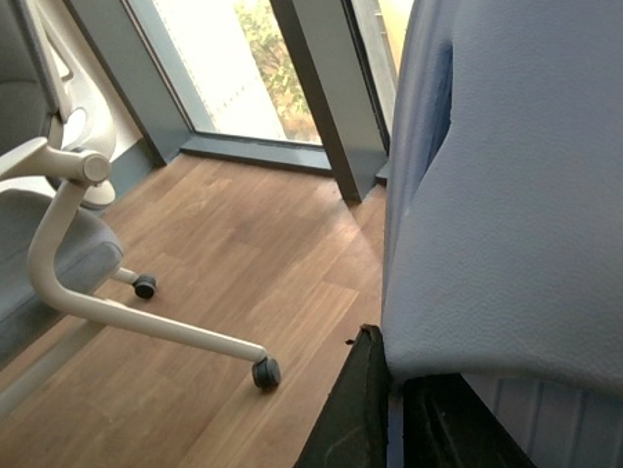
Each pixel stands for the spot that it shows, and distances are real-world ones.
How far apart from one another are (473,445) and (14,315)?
0.796 metres

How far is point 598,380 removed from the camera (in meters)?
0.064

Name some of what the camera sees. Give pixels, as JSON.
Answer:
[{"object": "grey office chair", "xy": [0, 163]}]

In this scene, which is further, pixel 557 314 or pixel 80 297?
pixel 80 297

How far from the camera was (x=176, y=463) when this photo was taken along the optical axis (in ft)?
3.061

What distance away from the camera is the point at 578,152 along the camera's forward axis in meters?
0.066

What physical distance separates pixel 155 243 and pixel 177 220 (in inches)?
4.05

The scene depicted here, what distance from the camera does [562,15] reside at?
0.072m

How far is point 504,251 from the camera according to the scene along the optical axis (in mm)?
69

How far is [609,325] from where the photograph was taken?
0.062 meters

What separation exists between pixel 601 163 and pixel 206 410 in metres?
1.006

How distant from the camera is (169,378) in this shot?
108.1 centimetres

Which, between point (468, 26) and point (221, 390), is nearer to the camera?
point (468, 26)

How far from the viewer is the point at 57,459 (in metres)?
1.037

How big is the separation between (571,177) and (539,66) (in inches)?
0.66

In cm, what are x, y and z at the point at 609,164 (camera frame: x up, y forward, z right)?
(0.8, 6.4, 3.6)

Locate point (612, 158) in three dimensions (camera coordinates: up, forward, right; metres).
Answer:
(0.009, 0.064, 0.036)

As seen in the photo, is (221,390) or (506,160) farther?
(221,390)
